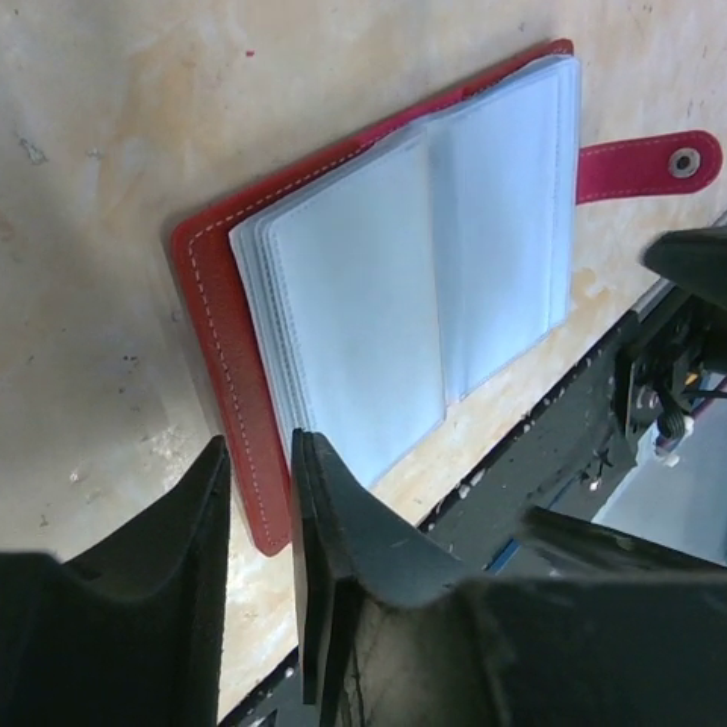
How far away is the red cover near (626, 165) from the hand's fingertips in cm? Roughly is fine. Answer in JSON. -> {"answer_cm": 18}
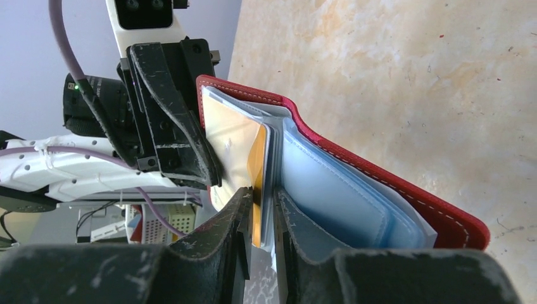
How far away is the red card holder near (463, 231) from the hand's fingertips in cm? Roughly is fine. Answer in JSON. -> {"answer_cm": 9}
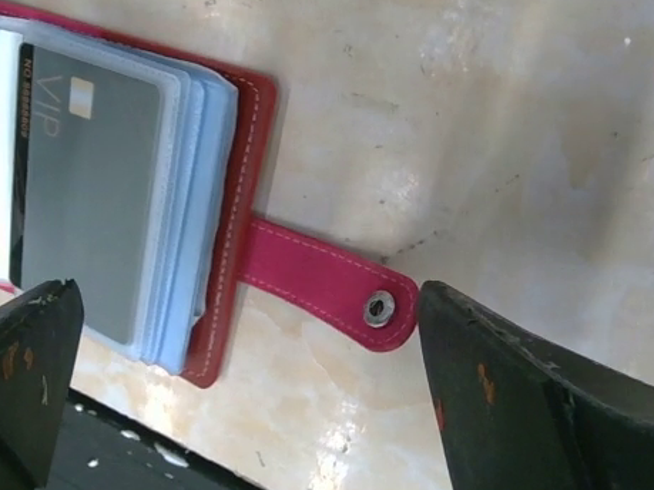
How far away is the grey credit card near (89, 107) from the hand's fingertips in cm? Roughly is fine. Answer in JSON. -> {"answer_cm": 7}
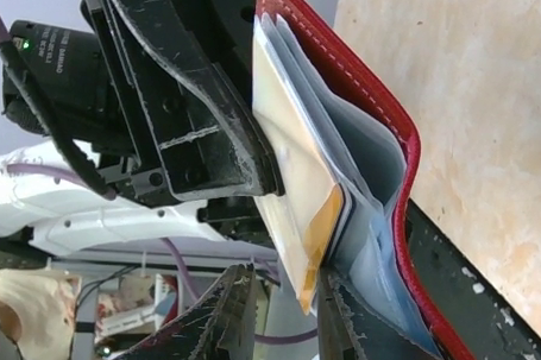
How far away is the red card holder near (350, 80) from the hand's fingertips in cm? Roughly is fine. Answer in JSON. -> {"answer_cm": 6}
